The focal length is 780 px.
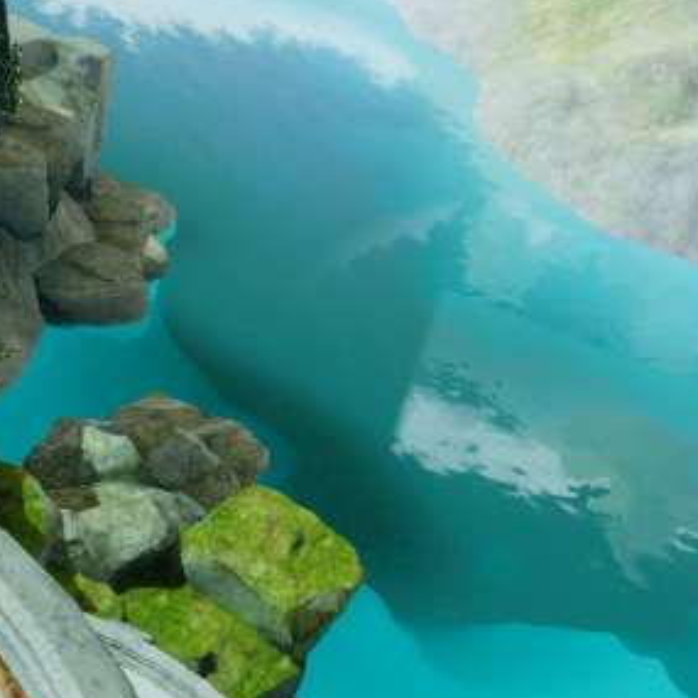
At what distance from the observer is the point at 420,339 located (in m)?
40.7

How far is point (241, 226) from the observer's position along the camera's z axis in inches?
1790

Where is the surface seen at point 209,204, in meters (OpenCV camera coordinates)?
(-8.16, -8.08, 44.93)

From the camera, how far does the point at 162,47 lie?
65530 millimetres

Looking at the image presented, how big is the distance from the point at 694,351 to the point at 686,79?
18.2 m

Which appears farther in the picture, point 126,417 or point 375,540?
point 375,540

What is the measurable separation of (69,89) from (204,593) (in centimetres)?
2119

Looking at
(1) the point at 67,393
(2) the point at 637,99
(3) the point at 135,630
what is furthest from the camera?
(2) the point at 637,99

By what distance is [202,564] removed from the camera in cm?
1597

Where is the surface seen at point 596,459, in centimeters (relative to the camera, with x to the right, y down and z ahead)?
(1152, 543, 3859)

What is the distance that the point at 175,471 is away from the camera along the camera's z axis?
758 inches

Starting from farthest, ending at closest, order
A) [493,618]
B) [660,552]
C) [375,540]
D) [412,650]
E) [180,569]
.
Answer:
1. [660,552]
2. [375,540]
3. [493,618]
4. [412,650]
5. [180,569]

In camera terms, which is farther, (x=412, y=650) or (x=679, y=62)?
(x=679, y=62)

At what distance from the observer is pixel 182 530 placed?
55.3 feet

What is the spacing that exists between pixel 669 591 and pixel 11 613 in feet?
114

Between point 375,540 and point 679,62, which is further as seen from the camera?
point 679,62

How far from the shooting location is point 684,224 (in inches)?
1763

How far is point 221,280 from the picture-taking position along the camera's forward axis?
1573 inches

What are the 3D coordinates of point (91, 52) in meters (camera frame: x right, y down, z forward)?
(-9.76, -11.00, 29.49)

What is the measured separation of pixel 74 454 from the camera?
732 inches

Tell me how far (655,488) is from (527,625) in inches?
588

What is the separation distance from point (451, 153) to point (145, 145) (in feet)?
69.2

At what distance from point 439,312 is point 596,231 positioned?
10.2 metres
